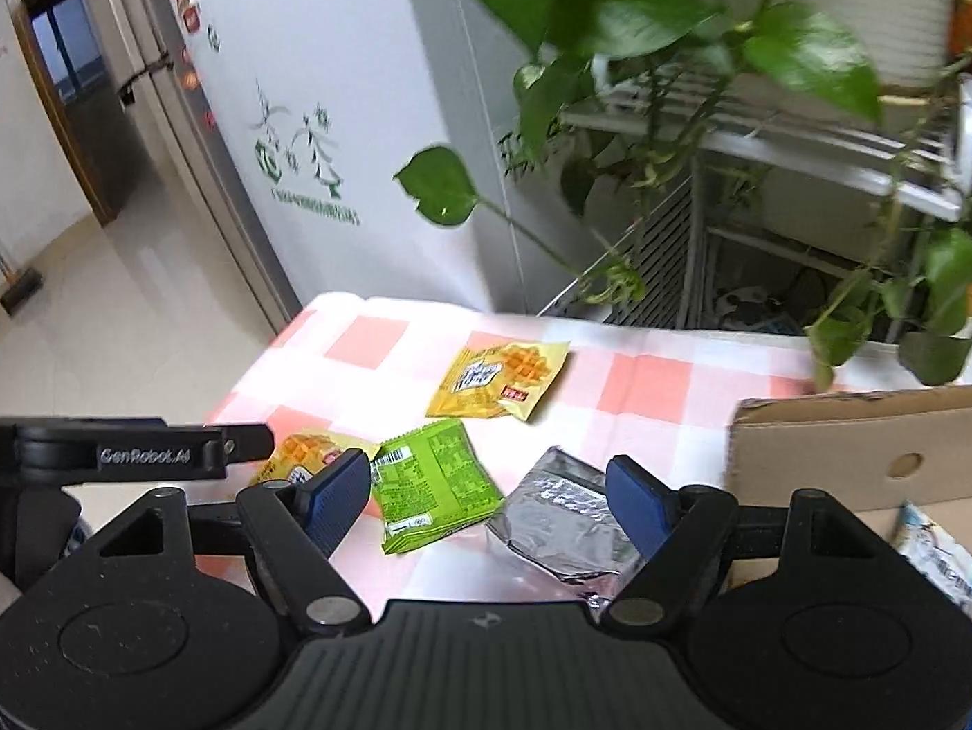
| proximity winner the leafy trailing plant vs the green packet located at (432, 478) | the leafy trailing plant |
| lens-to-cardboard box distance | 168 millimetres |
| depth to the silver packet located at (564, 519) | 224 millimetres |
| the green packet located at (432, 478) width across | 61 millimetres |
